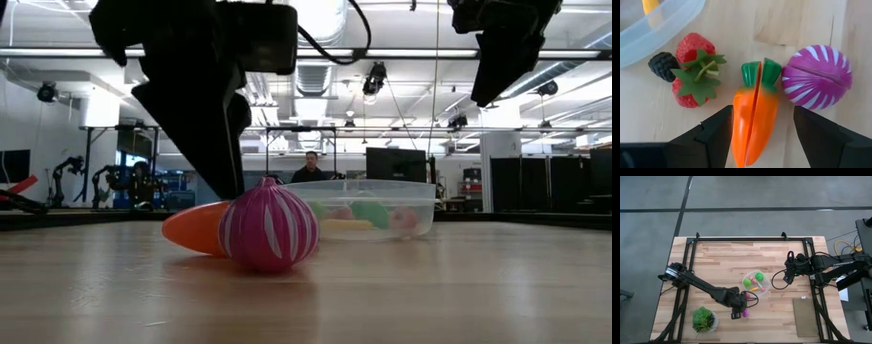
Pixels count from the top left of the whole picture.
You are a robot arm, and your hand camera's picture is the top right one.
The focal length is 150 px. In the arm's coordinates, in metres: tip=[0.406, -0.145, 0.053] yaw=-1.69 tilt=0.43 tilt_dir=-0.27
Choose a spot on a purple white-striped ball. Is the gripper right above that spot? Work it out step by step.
Purple white-striped ball: pixel (816, 76)
Spot straight below the gripper: (763, 111)
Gap right in the picture ≈ 0.037 m
Gap up in the picture ≈ 0.026 m
Picture right, in the arm's axes = (cos(yaw), sin(yaw)) = (cos(-1.69), sin(-1.69)) = (-0.119, -0.993)
Picture up, in the arm's axes = (-sin(yaw), cos(yaw)) = (0.993, -0.119)
Move = gap right * picture right + gap up * picture up = 0.037 * (-0.119, -0.993) + 0.026 * (0.993, -0.119) = (0.021, -0.040) m
Goal = tip + move = (0.406, -0.145) + (0.021, -0.040) = (0.427, -0.185) m
Distance to move = sqrt(0.021^2 + (-0.040)^2) = 0.045 m
Lined up (within 0.02 m)? 0.045 >= 0.02, so no
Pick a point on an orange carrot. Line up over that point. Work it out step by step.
Orange carrot: pixel (753, 116)
Spot straight below the gripper: (763, 111)
Gap right in the picture ≈ -0.007 m
Gap up in the picture ≈ -0.004 m
Picture right, in the arm's axes = (cos(yaw), sin(yaw)) = (cos(-1.69), sin(-1.69)) = (-0.119, -0.993)
Picture up, in the arm's axes = (-sin(yaw), cos(yaw)) = (0.993, -0.119)
Move = gap right * picture right + gap up * picture up = -0.007 * (-0.119, -0.993) + (-0.004) * (0.993, -0.119) = (-0.003, 0.007) m
Goal = tip + move = (0.406, -0.145) + (-0.003, 0.007) = (0.403, -0.138) m
Distance to move = sqrt((-0.003)^2 + 0.007^2) = 0.008 m
Lined up to begin with (within 0.02 m)? 0.008 < 0.02, so yes
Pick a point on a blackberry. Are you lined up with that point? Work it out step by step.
Blackberry: pixel (663, 65)
Spot straight below the gripper: (763, 111)
Gap right in the picture ≈ -0.082 m
Gap up in the picture ≈ 0.038 m
Picture right, in the arm's axes = (cos(yaw), sin(yaw)) = (cos(-1.69), sin(-1.69)) = (-0.119, -0.993)
Picture up, in the arm's axes = (-sin(yaw), cos(yaw)) = (0.993, -0.119)
Move = gap right * picture right + gap up * picture up = -0.082 * (-0.119, -0.993) + 0.038 * (0.993, -0.119) = (0.047, 0.077) m
Goal = tip + move = (0.406, -0.145) + (0.047, 0.077) = (0.453, -0.068) m
Distance to move = sqrt(0.047^2 + 0.077^2) = 0.090 m
Lined up (within 0.02 m)? 0.090 >= 0.02, so no
